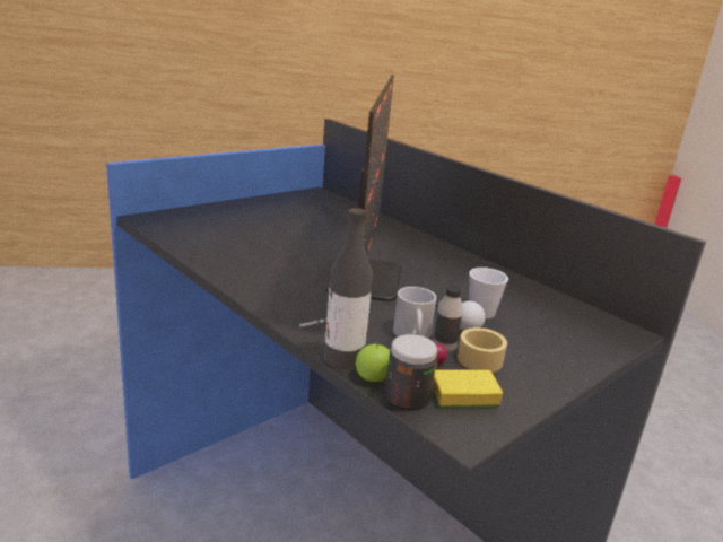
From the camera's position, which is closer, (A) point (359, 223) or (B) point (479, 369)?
(A) point (359, 223)

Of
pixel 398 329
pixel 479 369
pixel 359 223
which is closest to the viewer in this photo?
pixel 359 223

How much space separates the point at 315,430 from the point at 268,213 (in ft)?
3.215

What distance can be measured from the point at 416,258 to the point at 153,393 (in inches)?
40.17

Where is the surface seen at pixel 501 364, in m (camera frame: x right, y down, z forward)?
(0.276, 0.184, 1.219)

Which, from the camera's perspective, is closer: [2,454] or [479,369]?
[479,369]

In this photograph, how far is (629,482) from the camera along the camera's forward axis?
2339 millimetres

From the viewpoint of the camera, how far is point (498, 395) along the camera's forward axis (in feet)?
3.579

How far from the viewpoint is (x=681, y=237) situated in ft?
4.426

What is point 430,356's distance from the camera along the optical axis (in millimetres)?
1044

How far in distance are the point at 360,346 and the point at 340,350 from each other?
4.0 centimetres

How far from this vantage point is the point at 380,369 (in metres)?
1.113

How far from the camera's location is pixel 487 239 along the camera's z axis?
1.759 m

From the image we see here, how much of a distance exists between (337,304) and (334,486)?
1.290 meters

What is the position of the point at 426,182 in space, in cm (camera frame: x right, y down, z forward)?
(19.8, -27.0, 188.9)

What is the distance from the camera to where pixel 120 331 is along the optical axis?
1946 millimetres

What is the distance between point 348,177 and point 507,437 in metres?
1.309

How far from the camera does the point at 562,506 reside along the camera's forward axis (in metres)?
1.756

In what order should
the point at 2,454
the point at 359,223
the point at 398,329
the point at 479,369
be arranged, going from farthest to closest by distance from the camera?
the point at 2,454
the point at 398,329
the point at 479,369
the point at 359,223

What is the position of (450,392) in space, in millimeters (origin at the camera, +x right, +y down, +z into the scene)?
(154, 211, 1077)

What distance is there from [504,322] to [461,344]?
22.7 centimetres

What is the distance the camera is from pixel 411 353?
3.419 ft
